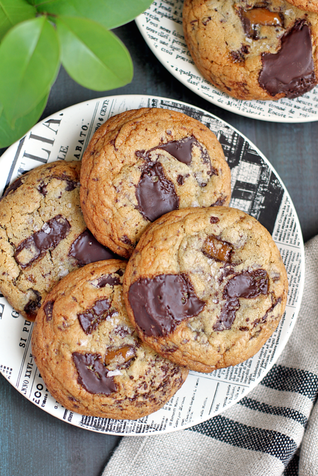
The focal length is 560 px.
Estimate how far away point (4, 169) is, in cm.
38.1
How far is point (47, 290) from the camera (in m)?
0.36
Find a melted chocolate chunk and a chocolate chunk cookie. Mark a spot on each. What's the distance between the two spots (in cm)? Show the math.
Melted chocolate chunk: pixel (163, 302), depth ≈ 31.2 cm
Chocolate chunk cookie: pixel (206, 286), depth ≈ 32.3 cm
Difference in the image plane ≈ 2.6 cm
Depth difference = 32.3 − 31.2 = 1.1 cm
Total distance = √(difference in the image plane² + depth difference²) = √(2.6² + 1.1²) = 2.8 cm
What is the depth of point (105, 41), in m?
0.24
